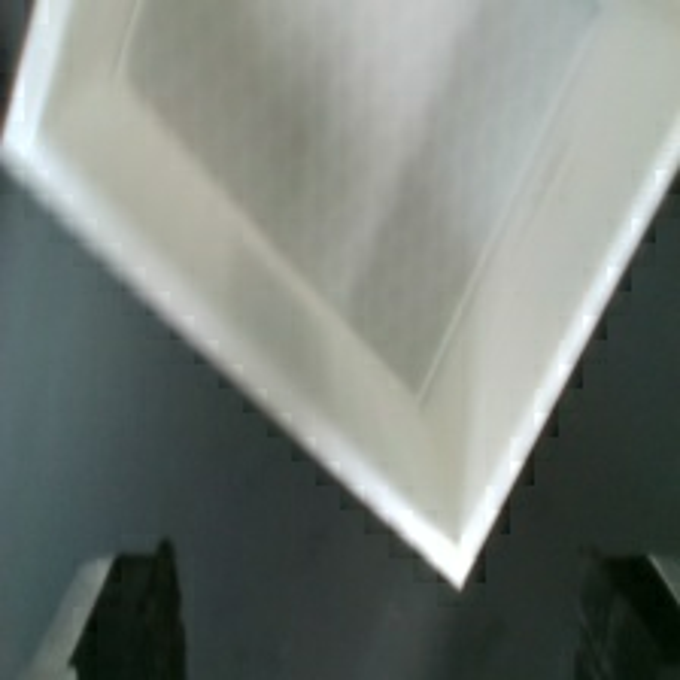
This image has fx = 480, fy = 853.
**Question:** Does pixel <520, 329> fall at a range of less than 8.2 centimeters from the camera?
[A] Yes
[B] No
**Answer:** B

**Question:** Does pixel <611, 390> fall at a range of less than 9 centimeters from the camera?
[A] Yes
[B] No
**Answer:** B

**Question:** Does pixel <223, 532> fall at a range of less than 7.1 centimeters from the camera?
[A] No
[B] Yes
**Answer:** A

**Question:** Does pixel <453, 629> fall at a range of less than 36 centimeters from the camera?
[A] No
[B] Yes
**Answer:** B

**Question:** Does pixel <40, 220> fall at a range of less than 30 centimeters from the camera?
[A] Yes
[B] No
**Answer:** A

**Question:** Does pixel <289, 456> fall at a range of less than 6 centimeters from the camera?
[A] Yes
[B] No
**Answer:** B

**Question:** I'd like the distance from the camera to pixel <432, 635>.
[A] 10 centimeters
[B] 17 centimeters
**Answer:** B

